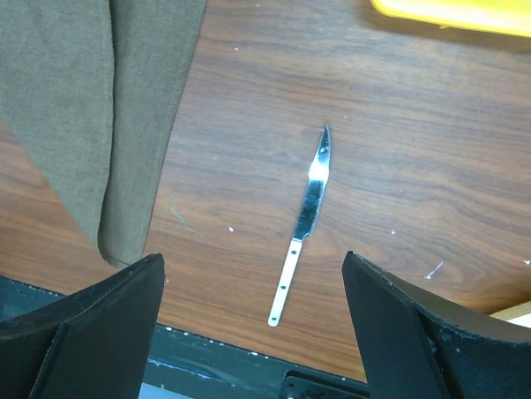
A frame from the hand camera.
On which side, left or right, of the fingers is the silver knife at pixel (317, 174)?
Right.
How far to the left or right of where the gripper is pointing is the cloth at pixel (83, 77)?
16.7 centimetres to the left.
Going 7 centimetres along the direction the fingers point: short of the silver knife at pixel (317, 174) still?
Yes.
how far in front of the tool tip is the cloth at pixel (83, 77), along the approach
23.7 centimetres.
